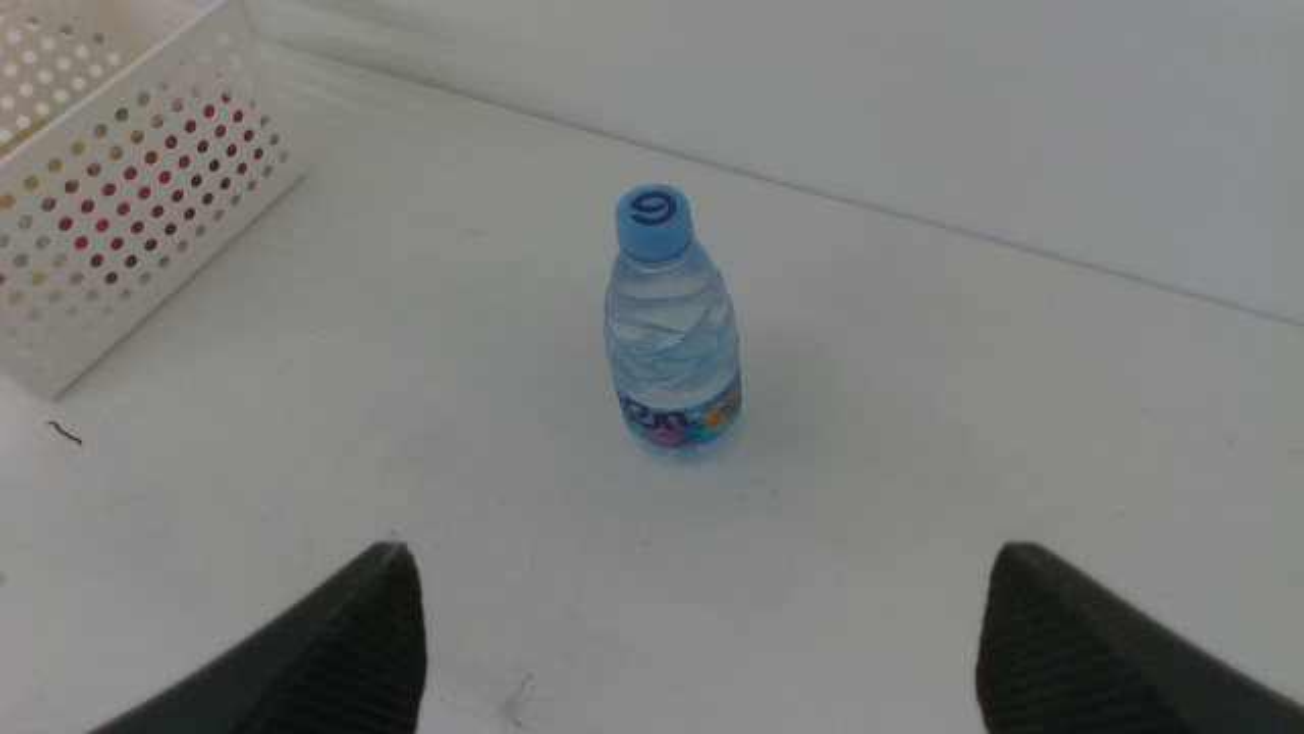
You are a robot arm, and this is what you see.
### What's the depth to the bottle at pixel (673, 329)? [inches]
Somewhere near 16.3 in.

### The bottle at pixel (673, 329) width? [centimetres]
Just about 6.0 cm.

